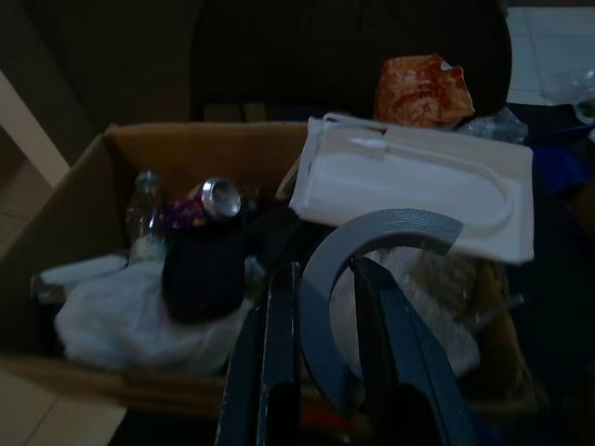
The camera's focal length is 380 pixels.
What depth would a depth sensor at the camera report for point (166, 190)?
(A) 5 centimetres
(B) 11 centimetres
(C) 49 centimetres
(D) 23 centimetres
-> (C)
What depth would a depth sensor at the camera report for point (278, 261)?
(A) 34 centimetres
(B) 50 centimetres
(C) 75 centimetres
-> (A)
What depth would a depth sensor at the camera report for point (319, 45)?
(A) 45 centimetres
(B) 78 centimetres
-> (A)
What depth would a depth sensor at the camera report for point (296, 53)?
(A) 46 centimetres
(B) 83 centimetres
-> (A)
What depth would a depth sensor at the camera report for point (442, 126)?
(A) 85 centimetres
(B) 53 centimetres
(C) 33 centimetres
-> (C)
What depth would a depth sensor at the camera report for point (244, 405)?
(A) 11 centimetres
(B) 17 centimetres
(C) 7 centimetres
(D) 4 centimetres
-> (C)
